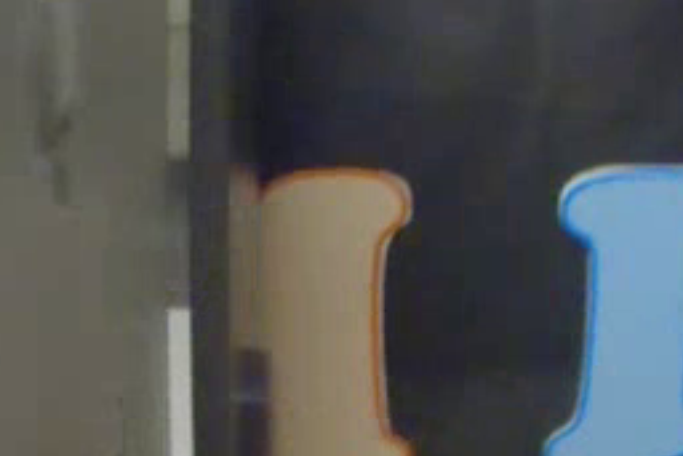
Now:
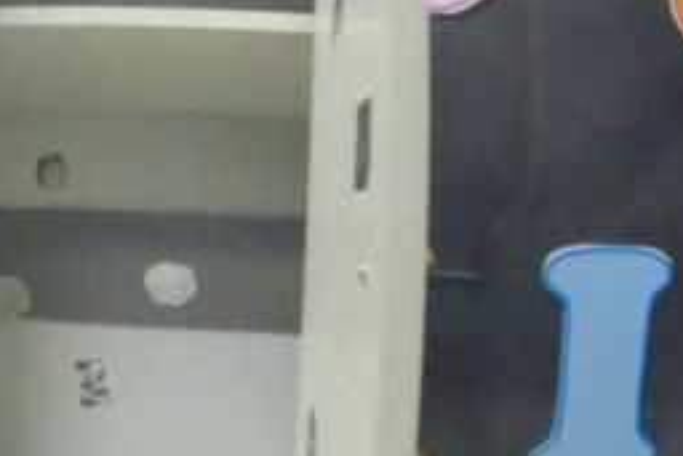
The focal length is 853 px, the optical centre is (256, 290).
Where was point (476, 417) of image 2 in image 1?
[475, 394]
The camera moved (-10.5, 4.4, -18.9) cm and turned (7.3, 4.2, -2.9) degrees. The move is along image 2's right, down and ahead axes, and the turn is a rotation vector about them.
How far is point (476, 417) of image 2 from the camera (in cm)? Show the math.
Match in image 1: (475, 394)
Lens distortion: too large to triangulate
Depth ≈ 89.4 cm
